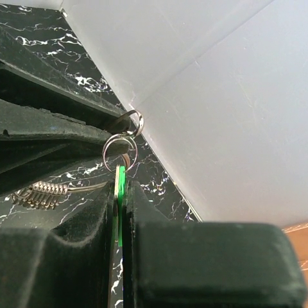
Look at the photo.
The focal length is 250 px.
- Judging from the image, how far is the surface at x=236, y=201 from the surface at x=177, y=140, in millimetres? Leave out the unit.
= 236
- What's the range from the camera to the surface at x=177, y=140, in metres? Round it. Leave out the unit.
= 0.73
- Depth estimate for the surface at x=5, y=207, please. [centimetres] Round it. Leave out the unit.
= 40
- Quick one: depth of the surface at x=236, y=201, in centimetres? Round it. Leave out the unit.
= 71
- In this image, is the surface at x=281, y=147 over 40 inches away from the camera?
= No.
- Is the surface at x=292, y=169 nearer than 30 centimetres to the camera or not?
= No.
